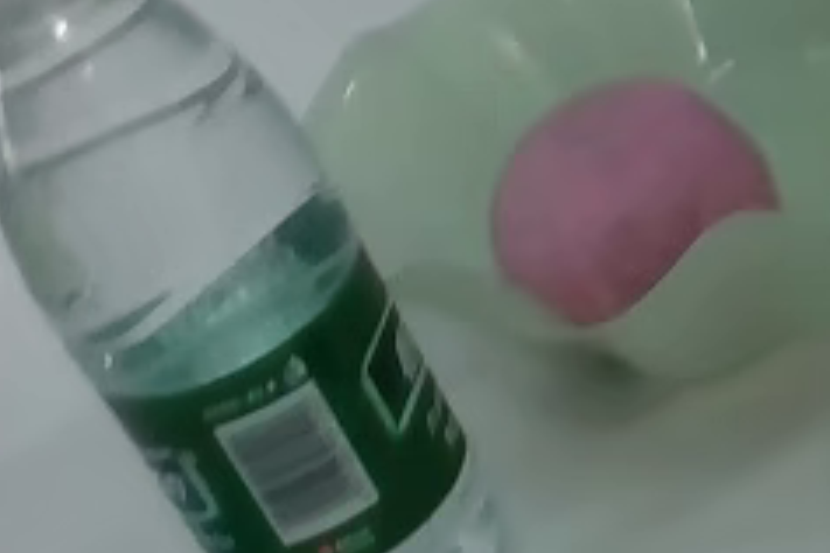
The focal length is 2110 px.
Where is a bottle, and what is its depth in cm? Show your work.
Pixel: (180, 236)
Edges: (55, 322), (320, 180)
Size in pixels = √((320 − 55)² + (322 − 180)²) = 301 px
True size ≈ 5.6 cm
Depth = focal length × true size ÷ size in pixels = 2110 × 5.6 ÷ 301 = 39.3 cm
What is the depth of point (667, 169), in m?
0.47
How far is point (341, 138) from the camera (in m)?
0.54
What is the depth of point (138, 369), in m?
0.40
